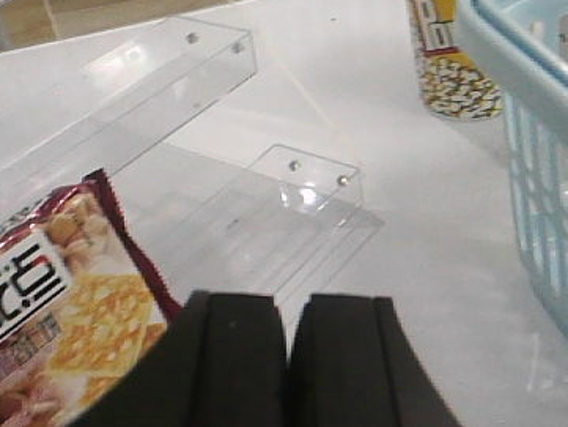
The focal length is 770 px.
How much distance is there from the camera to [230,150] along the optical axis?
0.654 metres

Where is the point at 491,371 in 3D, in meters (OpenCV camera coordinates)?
(0.115, 0.087, 0.432)

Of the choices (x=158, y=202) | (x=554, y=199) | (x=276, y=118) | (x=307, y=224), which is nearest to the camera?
(x=554, y=199)

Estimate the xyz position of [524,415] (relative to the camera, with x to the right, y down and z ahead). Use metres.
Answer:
(0.125, 0.104, 0.408)

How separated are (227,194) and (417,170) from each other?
14.9cm

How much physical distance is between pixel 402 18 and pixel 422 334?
44.1 centimetres

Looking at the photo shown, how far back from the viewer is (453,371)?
1.432 ft

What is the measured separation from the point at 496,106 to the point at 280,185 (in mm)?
188

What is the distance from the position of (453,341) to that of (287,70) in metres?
0.375

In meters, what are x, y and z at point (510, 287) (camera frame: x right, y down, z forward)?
(0.140, 0.046, 0.479)

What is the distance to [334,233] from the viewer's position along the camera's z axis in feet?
1.791

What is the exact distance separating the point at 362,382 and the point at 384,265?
1.394 ft

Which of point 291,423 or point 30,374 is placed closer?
point 291,423

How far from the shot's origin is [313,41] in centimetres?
79.1

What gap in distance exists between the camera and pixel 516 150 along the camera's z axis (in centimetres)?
41.3

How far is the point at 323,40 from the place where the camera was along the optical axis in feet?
2.594

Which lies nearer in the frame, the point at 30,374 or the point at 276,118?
the point at 30,374

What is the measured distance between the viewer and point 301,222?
561 mm

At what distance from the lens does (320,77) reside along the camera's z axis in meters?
0.731

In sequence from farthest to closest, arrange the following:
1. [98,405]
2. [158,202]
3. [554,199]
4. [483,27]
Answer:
[158,202]
[554,199]
[483,27]
[98,405]

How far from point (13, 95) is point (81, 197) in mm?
450

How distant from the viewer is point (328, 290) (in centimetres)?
50.2

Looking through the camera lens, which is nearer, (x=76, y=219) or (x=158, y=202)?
(x=76, y=219)
